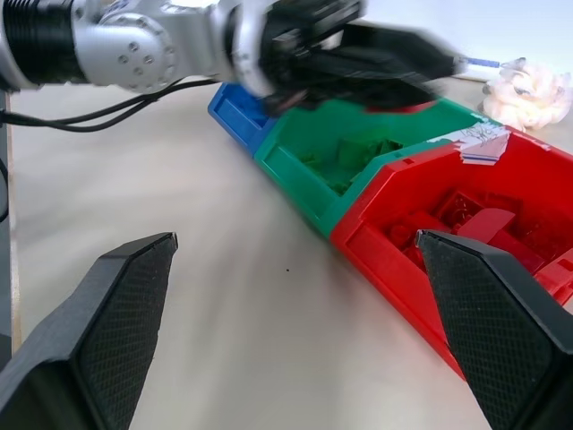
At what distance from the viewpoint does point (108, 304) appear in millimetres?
63

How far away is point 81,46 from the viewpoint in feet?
0.72

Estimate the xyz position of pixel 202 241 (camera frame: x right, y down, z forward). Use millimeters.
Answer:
(-66, 22, 292)

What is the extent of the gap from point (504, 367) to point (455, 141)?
0.24m

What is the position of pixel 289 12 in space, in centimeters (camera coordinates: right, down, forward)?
(0.4, -10.6, 18.6)

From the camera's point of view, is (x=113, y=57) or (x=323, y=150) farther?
(x=323, y=150)

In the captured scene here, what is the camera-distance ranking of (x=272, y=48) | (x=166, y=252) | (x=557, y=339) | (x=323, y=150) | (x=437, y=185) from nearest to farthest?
(x=557, y=339)
(x=166, y=252)
(x=272, y=48)
(x=437, y=185)
(x=323, y=150)

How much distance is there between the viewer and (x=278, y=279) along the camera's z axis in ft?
0.89

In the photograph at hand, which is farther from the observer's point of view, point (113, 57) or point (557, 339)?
point (113, 57)

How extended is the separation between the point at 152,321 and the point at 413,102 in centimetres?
15.5

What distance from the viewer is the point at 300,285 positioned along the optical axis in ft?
0.88

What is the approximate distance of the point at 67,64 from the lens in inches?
8.94

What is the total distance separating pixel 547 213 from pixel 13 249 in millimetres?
412

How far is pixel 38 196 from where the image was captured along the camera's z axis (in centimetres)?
31.6

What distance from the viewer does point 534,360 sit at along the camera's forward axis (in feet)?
0.19

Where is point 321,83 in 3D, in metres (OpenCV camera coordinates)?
(0.022, -0.072, 0.195)

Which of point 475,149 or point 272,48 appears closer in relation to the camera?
point 272,48

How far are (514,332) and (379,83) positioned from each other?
14.1cm

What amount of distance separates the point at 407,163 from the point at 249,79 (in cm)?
12.4

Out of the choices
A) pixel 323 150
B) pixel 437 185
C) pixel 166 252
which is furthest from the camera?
pixel 323 150

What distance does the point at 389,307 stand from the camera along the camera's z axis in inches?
10.00

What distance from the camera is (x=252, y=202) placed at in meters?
0.34
